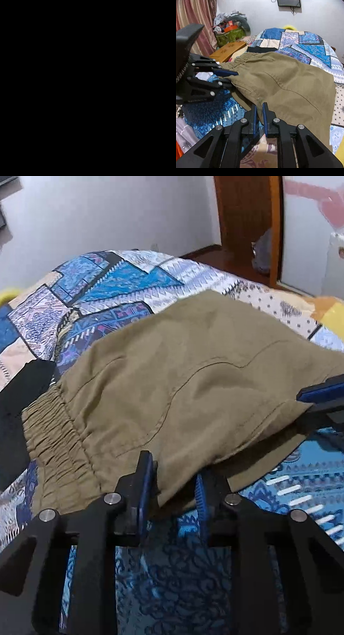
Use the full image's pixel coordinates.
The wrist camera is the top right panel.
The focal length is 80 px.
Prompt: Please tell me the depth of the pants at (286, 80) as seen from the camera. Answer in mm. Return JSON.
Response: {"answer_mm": 174}

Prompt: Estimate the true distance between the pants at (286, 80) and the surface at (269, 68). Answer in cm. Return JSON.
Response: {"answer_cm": 5.5}

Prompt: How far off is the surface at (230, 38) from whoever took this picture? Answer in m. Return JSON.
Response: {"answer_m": 1.329}

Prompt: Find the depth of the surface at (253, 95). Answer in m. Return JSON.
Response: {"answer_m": 0.133}

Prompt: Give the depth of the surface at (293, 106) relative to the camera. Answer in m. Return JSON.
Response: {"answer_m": 0.129}

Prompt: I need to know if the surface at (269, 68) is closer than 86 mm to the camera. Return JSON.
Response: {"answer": false}

